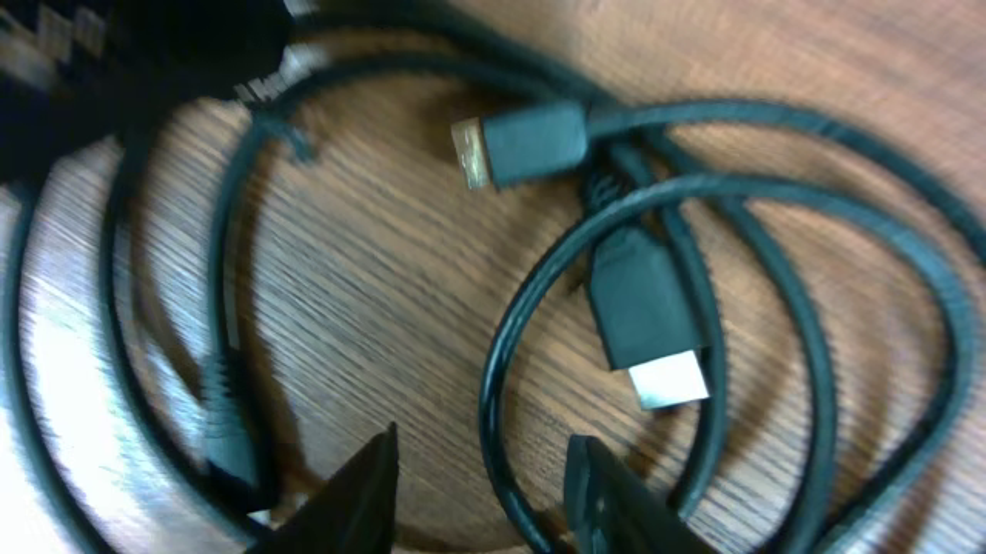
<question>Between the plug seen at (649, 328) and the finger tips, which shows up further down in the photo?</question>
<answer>the finger tips</answer>
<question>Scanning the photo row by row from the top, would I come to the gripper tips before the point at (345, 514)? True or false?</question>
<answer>true</answer>
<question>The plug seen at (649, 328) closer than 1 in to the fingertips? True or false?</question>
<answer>false</answer>
